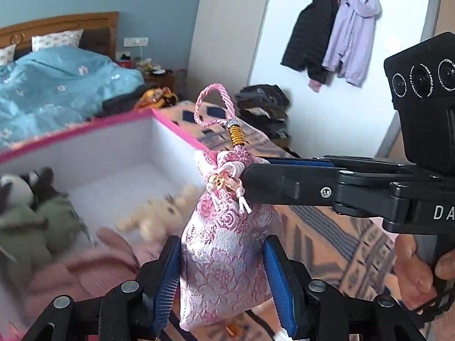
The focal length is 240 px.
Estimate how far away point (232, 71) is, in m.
1.992
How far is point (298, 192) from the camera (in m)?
0.103
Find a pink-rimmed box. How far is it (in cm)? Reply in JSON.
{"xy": [111, 164], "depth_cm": 36.0}
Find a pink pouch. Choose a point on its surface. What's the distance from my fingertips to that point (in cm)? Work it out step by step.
Where the fingertips would meet: pixel (224, 243), depth ≈ 13.1 cm
Pink pouch: pixel (223, 281), depth ≈ 10.7 cm
Ahead = object depth − fingertip depth = 10.7 − 13.1 = -2.4 cm
Right of the fingertips ≈ 0.0 cm
Down from the fingertips ≈ 1.3 cm
Distance = √(ahead² + right² + down²) = √((-2.4)² + 0.0² + 1.3²) = 2.7 cm
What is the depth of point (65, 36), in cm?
124.1
